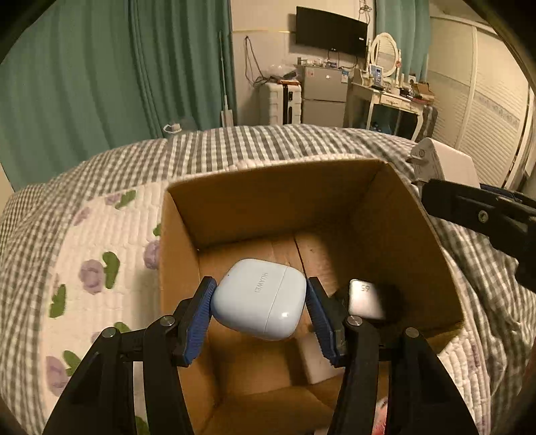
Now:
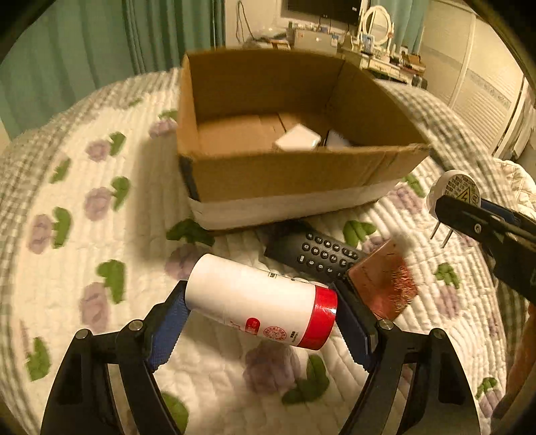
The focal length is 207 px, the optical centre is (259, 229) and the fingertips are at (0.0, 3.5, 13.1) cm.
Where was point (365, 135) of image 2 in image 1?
[401, 270]
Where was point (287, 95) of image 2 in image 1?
[304, 211]
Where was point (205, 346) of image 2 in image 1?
out of view
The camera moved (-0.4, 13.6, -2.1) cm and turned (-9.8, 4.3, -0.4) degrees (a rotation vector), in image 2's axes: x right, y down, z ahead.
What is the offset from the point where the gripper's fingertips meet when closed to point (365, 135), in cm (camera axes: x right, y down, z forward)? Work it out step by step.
In image 1: (401, 270)
Lens distortion: too large to triangulate
Depth ≈ 22.2 cm
Right of the camera ≈ 13.8 cm
Down from the camera ≈ -12.2 cm
Offset = (right, down, depth) - fingertips = (13.8, -12.2, 22.2) - (0.0, 3.5, 13.1) = (13.8, -15.7, 9.1) cm
Between the fingers? no
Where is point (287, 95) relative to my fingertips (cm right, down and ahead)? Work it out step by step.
In image 1: (304, 211)
Lens distortion: too large to triangulate
Depth ≈ 24.9 cm
Right of the camera ≈ 4.0 cm
Down from the camera ≈ -19.3 cm
Offset = (right, down, depth) - fingertips = (4.0, -19.3, 24.9) - (0.0, 3.5, 13.1) = (4.0, -22.8, 11.8) cm
Between the fingers? no
